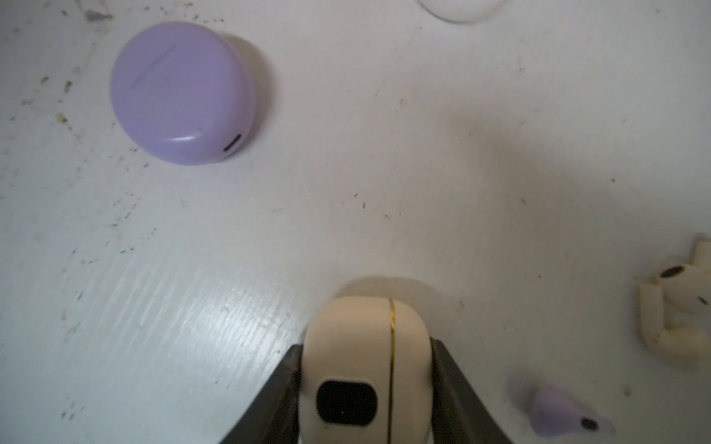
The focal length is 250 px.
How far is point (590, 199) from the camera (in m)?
0.105
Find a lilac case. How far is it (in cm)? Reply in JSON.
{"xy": [180, 91], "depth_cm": 8.6}
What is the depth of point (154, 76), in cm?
8.6
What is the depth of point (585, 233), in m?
0.103
